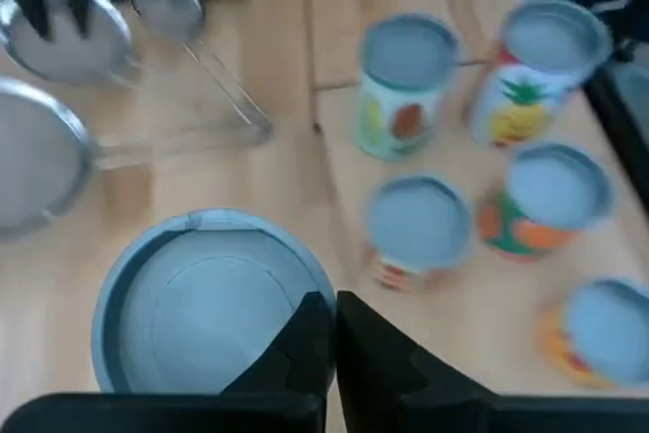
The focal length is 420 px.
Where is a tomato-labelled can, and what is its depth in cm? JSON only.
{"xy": [551, 198], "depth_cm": 25.5}
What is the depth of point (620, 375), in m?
0.232
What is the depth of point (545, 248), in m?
0.270
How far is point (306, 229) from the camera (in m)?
0.364
